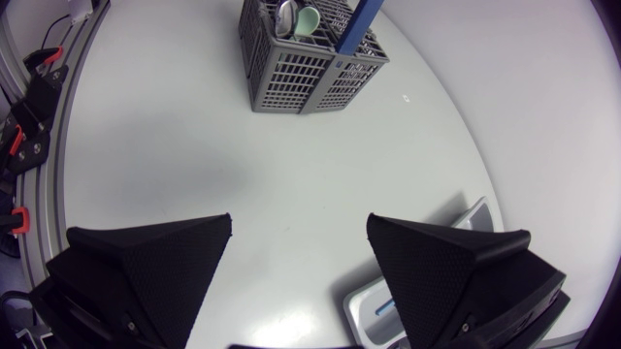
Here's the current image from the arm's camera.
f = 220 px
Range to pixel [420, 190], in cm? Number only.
33.3
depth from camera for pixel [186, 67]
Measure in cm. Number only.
27.1
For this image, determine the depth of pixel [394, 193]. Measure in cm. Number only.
30.9
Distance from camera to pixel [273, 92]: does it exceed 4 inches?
yes
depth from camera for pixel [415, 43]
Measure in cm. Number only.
60.2
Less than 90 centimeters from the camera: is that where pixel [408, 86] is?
yes
